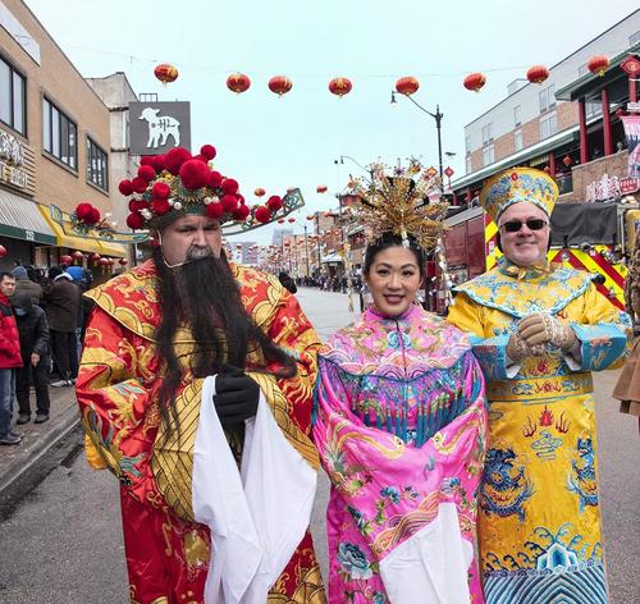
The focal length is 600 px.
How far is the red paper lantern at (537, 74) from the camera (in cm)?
906.2
